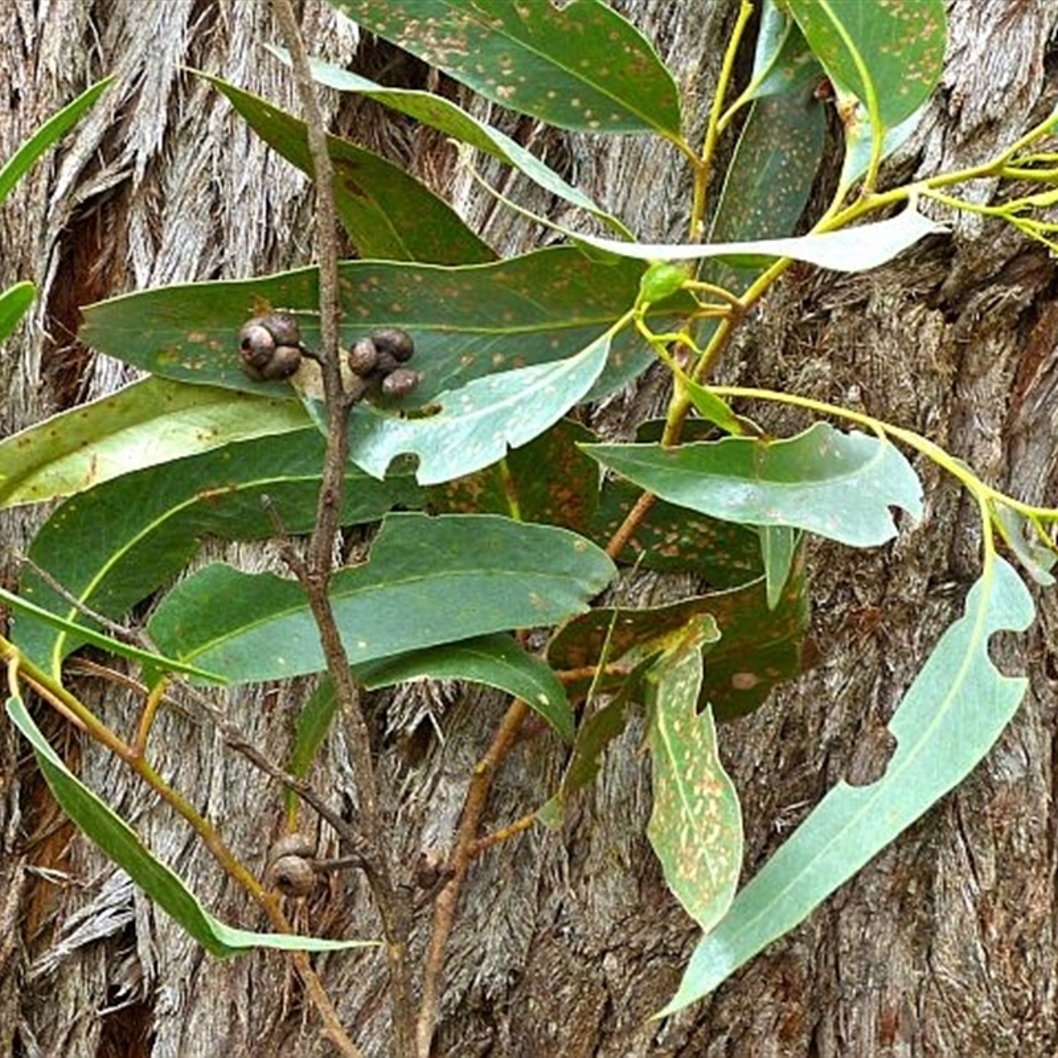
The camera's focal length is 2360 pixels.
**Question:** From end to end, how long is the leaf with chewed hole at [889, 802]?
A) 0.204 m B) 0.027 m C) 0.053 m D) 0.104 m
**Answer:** D

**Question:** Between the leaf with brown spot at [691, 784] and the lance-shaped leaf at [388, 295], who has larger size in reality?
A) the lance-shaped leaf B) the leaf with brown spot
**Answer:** A

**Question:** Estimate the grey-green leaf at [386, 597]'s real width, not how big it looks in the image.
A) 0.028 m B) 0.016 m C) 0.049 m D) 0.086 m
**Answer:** A

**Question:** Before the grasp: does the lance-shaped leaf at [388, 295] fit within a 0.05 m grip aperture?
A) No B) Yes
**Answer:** B

